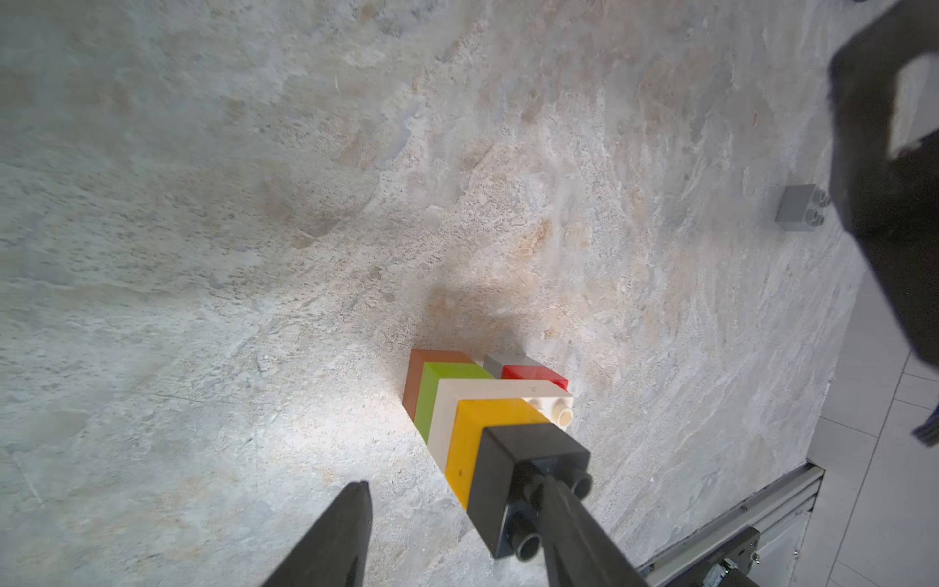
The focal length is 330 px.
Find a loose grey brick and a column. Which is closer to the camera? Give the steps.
Loose grey brick: at (800, 209), depth ≈ 28.3 cm
Column: at (488, 421), depth ≈ 11.2 cm
Depths: 11.2 < 28.3
Closer: column
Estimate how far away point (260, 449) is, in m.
0.149
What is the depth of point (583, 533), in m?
0.069
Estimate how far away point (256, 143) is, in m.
0.122
